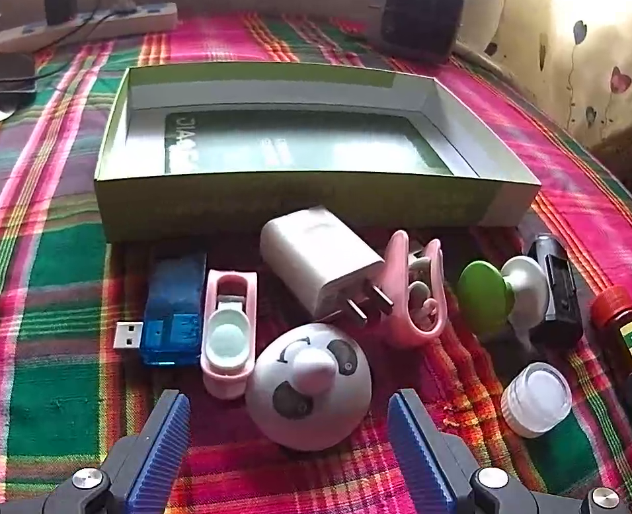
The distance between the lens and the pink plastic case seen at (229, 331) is 13 centimeters.
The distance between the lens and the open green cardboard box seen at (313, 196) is 18 centimeters.
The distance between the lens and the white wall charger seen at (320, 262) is 15 centimeters.
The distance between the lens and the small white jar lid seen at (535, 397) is 14 centimeters.
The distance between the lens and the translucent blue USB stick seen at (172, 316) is 13 centimeters.
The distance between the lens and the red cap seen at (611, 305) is 18 centimeters.
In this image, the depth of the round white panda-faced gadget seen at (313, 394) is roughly 12 centimeters.
